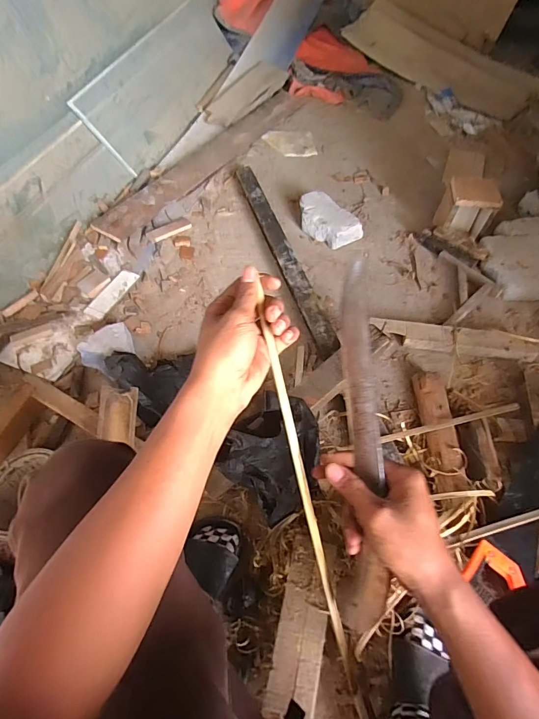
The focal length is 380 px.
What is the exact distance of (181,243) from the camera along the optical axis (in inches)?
47.18

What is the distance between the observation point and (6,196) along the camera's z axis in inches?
42.23

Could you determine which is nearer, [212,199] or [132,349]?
[132,349]

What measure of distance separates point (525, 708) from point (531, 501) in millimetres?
595

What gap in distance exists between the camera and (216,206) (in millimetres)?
1289

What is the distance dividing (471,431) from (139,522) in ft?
2.495

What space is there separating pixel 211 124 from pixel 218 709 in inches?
66.61

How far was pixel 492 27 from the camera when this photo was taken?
174.8cm

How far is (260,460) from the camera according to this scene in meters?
0.689

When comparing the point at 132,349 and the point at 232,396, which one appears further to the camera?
the point at 132,349

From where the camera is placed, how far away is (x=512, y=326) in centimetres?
102.8

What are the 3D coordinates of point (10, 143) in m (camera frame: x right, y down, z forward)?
(-0.731, -0.609, 1.082)

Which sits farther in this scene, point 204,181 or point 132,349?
point 204,181

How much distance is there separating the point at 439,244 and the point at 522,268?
231 millimetres

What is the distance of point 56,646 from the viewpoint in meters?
0.243

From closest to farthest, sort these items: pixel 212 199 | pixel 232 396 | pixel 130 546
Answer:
pixel 130 546
pixel 232 396
pixel 212 199

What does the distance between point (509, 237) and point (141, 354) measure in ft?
3.636

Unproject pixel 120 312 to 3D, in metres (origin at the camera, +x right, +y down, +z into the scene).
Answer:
(-0.408, -0.128, 1.050)

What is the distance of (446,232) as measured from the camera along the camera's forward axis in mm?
1119

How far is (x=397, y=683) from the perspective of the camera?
637 millimetres

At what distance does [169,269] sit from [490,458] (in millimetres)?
956

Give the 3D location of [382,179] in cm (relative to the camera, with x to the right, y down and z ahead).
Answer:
(39.3, -62.8, 134.1)

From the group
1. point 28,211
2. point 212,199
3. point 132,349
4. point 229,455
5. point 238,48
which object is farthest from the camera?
point 238,48
